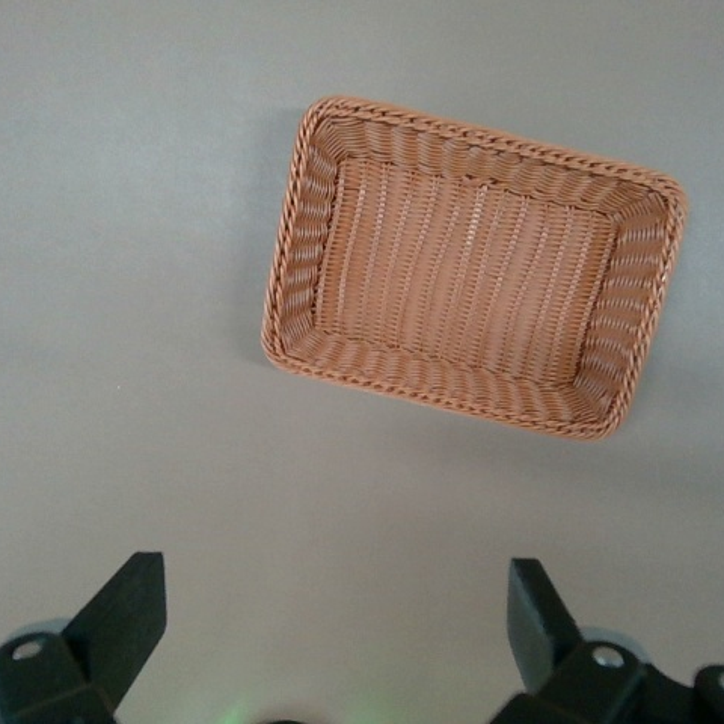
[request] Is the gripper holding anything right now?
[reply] No, its fingers are spread apart with nothing between them.
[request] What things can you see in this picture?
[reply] A wicker basket and black gripper fingers
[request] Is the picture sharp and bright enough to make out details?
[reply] Yes, the light is soft and fairly even, and fine details are clear enough to see.
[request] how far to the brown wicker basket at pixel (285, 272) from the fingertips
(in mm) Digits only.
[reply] 397
